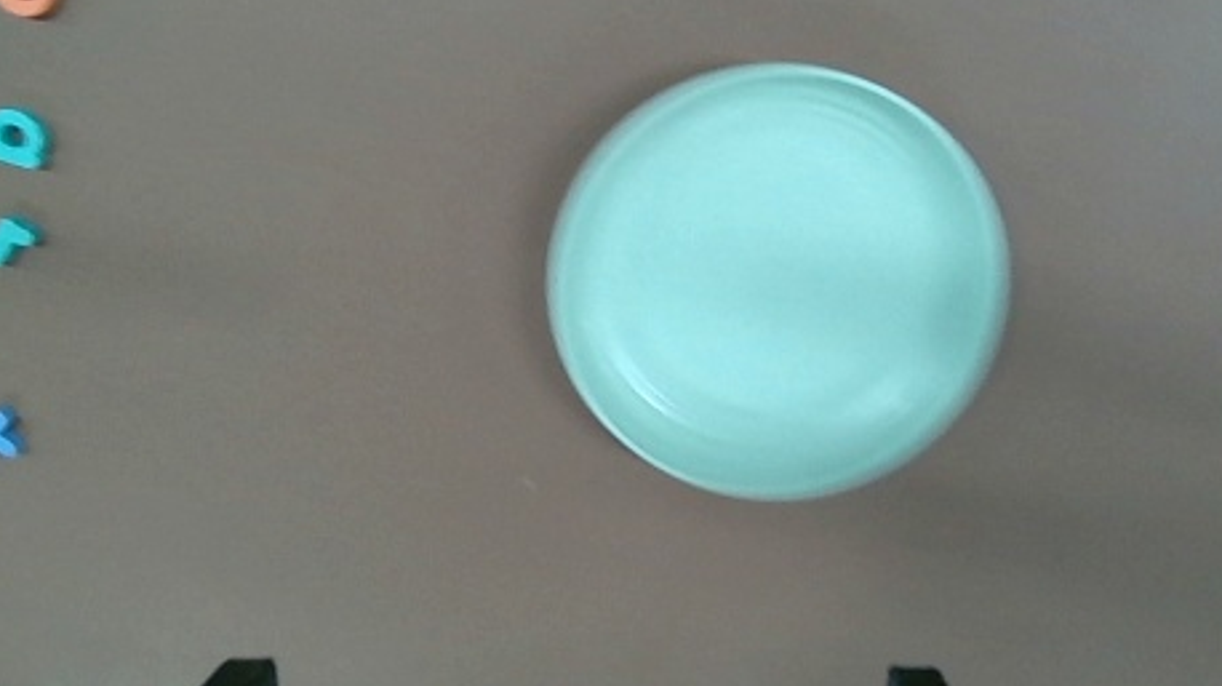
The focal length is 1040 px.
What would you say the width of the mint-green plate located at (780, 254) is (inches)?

7.9 inches.

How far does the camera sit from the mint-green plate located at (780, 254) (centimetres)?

47.1 centimetres.

